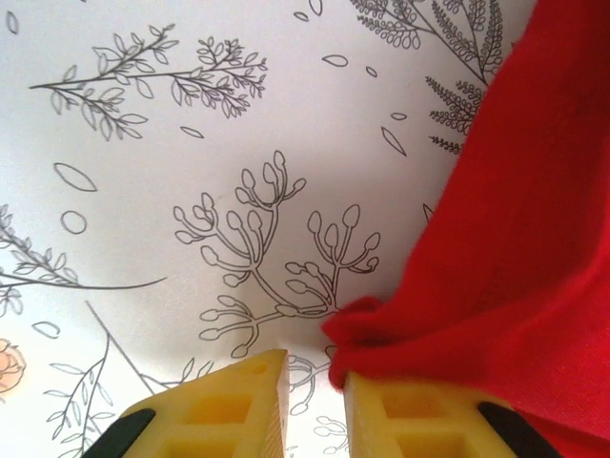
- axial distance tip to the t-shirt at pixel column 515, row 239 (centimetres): 1.0
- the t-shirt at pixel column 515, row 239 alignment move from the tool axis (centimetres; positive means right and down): 4.8, -3.1
